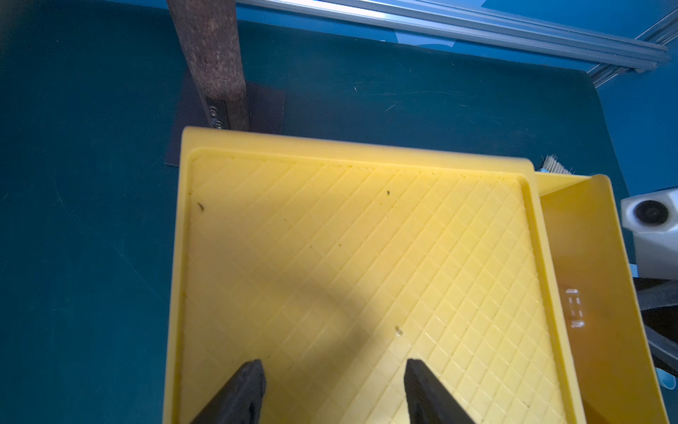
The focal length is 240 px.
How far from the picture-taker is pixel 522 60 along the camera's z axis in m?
0.501

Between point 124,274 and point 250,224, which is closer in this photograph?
point 250,224

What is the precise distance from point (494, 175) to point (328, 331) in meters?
0.133

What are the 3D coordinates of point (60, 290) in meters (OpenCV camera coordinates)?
(-0.304, 0.069, 0.260)

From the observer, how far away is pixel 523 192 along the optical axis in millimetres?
151

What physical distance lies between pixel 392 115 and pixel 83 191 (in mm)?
437

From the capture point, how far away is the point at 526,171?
0.151 meters

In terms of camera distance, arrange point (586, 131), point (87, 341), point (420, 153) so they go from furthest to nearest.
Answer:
1. point (586, 131)
2. point (87, 341)
3. point (420, 153)

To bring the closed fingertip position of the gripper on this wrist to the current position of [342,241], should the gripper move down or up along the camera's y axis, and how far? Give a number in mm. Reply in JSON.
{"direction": "up", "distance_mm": 41}

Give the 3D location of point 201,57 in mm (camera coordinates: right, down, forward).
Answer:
(-119, -137, 210)

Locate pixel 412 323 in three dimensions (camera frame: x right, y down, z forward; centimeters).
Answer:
(4.0, 4.8, 12.2)

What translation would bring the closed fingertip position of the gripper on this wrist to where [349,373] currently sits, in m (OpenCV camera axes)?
(0.006, 0.016, 0.016)

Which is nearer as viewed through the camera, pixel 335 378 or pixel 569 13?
pixel 335 378

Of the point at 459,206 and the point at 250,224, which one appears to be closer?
the point at 250,224

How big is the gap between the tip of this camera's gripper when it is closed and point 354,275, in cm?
3.8

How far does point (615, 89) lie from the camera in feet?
1.765

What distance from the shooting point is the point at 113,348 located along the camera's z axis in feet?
0.857

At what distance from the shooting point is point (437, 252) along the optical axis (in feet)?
0.438

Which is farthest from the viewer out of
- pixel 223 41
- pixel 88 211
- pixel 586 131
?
pixel 586 131

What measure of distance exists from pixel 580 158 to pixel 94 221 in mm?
830

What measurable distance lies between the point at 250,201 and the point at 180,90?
0.318 m

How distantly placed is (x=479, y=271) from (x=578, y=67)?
714 millimetres

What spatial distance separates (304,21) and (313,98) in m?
0.127

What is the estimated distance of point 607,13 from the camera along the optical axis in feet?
1.531

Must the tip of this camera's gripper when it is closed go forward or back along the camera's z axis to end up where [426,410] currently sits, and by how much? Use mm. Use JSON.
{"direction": "back", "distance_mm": 23}

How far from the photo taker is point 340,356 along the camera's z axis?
0.112 metres

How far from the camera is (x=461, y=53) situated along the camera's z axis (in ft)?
1.537
